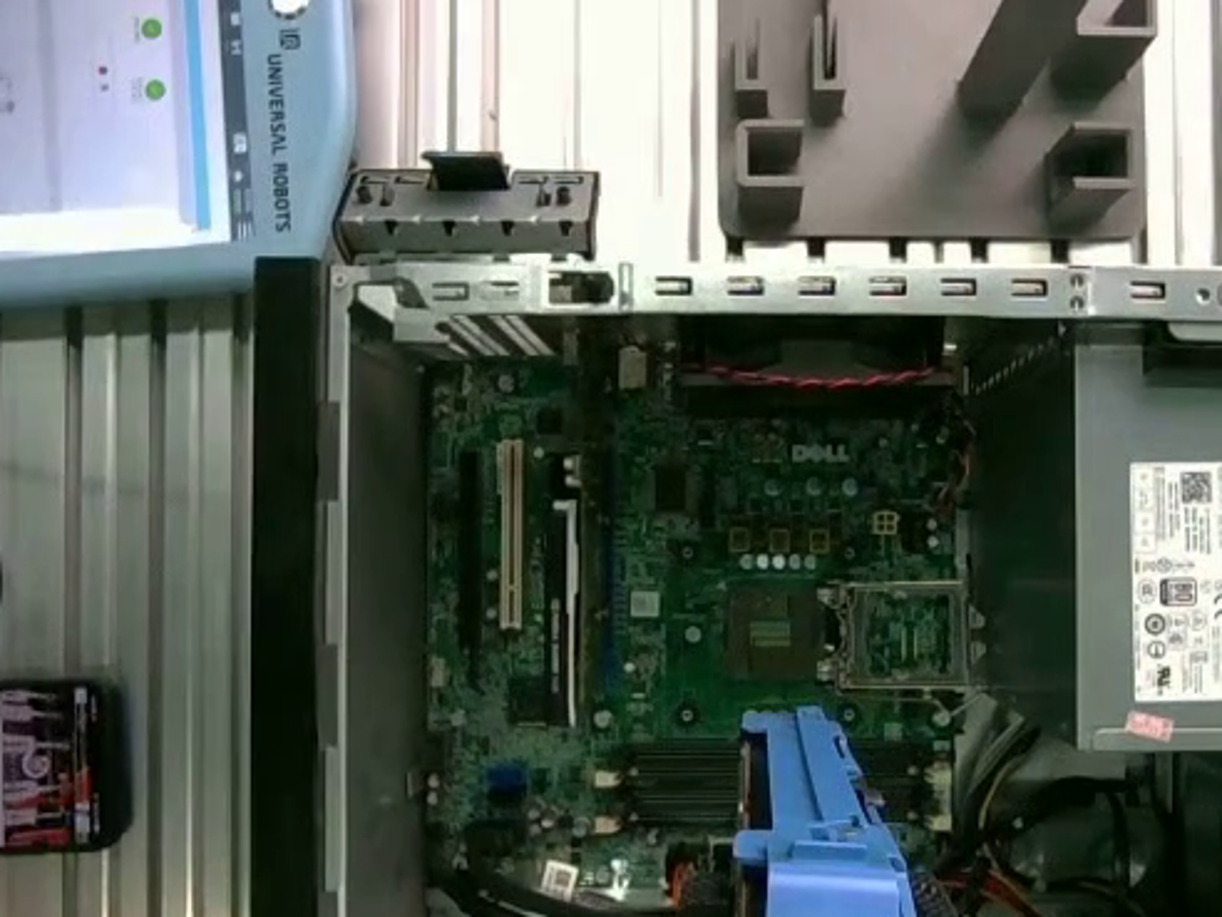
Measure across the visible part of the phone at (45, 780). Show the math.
Actual size ≈ 7.9 cm
Endpoints: (45, 679), (45, 851)
Size in pixels = 851 - 679 = 172 px
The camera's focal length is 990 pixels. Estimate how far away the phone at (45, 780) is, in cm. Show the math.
Distance = focal length × actual size / size in pixels = 990 × 7.9 / 172 = 45.5 cm
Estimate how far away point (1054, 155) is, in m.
0.460
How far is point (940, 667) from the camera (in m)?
0.454
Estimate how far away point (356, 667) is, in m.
0.318
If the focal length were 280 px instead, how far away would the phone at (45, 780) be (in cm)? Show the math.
Distance = focal length × actual size / size in pixels = 280 × 7.9 / 172 = 12.9 cm
